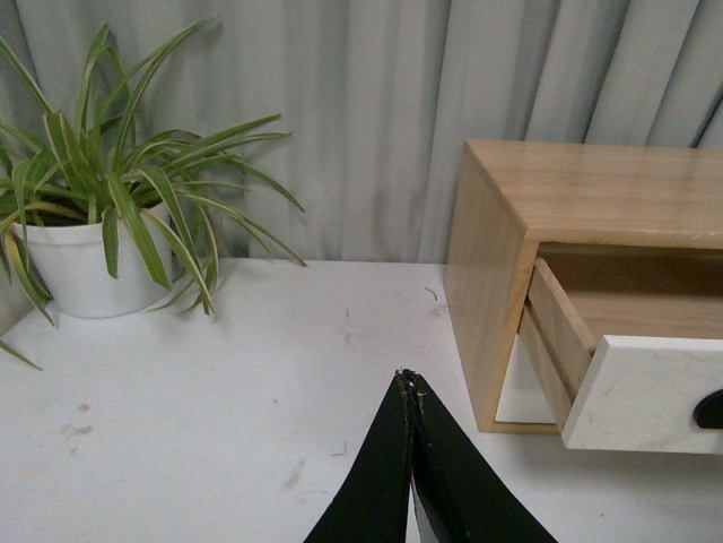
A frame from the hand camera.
### What is the distance between the camera and the point at [68, 83]? Answer in a sentence.
It's about 55.4 centimetres away.

### Tell me how far into the scene the point at [365, 496] sits, measured from the camera. Tell me briefly.
Approximately 6.4 centimetres.

### How far into the scene is the point at [430, 134], counting from the camera? Tell me briefly.
Roughly 58.7 centimetres.

### From the camera, how far is the point at [369, 247]? Tell me briefly.
69.4 centimetres, roughly.

### I need to know which of the point at [514, 397] and the point at [38, 308] is farther from the camera. Answer in a sentence.
The more distant is the point at [38, 308].

### Find the distance between the point at [430, 134] and the point at [365, 496]. Tell me briefly.
About 57.4 centimetres, straight-line.

### Find the distance between the point at [223, 109] and the camera. Answer in a sentence.
The point at [223, 109] sits about 59.0 centimetres away.

